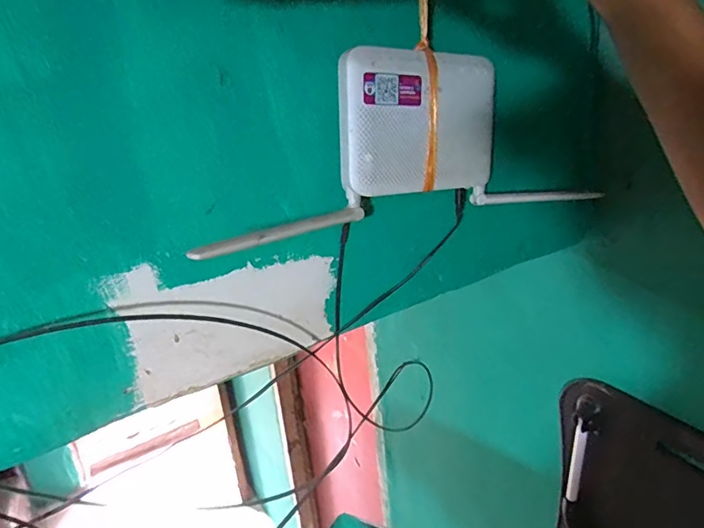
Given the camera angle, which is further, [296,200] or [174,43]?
[296,200]

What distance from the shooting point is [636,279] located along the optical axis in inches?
25.19

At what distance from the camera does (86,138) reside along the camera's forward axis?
13.33 inches

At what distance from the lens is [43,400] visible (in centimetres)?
35.9

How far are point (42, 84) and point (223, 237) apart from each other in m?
0.158

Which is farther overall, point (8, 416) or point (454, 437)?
point (454, 437)

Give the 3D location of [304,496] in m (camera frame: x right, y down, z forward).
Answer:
(-0.238, 1.175, 2.455)

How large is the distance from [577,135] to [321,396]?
1.775 meters

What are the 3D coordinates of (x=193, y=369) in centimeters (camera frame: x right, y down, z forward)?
(-13.3, 8.9, 41.3)

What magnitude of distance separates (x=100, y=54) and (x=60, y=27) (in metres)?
0.026

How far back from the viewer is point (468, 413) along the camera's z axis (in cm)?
102.3

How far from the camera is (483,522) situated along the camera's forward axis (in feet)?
3.665

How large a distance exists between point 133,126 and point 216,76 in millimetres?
73

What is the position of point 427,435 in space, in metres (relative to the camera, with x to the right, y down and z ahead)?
(0.184, 0.421, 1.185)

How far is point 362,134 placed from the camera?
0.407 meters

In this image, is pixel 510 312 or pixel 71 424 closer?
pixel 71 424

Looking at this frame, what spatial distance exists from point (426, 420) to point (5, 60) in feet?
3.489

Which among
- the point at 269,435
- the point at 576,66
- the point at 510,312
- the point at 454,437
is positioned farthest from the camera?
the point at 269,435

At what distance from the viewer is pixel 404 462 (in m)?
1.314

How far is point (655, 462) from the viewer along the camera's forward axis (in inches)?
25.93

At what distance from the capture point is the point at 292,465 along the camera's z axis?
236.1 centimetres

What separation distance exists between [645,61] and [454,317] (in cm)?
74.9

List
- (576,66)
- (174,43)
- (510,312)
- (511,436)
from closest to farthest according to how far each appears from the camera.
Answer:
(174,43), (576,66), (510,312), (511,436)
